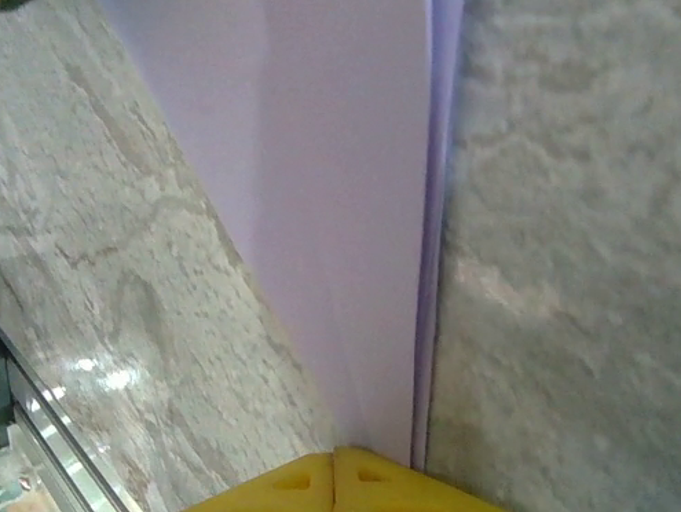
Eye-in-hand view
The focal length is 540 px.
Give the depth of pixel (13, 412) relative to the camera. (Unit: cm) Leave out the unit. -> 27.8
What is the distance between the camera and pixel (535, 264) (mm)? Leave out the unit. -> 63
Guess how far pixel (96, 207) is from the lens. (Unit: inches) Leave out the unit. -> 5.7
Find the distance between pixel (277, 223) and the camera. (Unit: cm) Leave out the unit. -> 8.9
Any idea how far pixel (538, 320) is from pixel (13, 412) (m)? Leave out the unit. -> 0.302
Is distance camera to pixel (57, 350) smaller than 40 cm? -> Yes
